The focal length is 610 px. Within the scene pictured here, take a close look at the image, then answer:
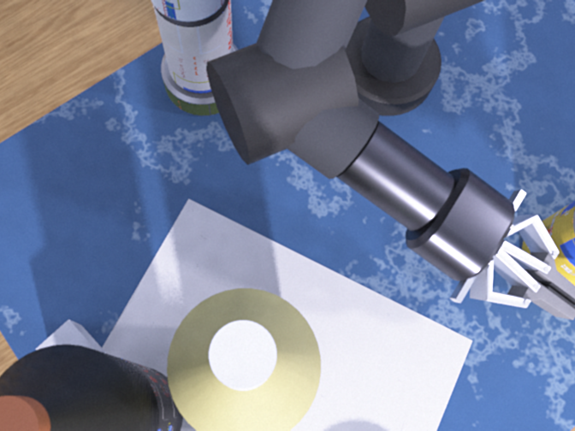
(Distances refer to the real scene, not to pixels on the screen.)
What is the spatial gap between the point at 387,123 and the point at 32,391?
469 millimetres

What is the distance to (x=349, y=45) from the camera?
0.638m

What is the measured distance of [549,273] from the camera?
0.500 meters

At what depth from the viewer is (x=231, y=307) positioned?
32.6cm

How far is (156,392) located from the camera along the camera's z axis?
0.420m

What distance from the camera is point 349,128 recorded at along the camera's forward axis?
443mm

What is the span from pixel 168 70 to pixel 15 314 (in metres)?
0.283

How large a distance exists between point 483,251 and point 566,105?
11.54 inches

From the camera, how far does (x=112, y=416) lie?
0.314m

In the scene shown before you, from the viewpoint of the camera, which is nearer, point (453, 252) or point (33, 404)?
point (33, 404)

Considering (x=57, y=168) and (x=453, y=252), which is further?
(x=57, y=168)

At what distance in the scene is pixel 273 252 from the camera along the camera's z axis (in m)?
0.604

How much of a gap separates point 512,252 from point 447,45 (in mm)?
294

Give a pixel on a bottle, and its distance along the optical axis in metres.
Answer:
(244, 363), 0.269 metres

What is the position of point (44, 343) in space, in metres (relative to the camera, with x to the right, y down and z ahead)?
(-0.213, 0.112, 0.524)

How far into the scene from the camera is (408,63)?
1.956 feet

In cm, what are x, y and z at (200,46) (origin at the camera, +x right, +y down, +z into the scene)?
(-7.6, -14.8, 52.8)

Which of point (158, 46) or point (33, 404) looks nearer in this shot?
point (33, 404)
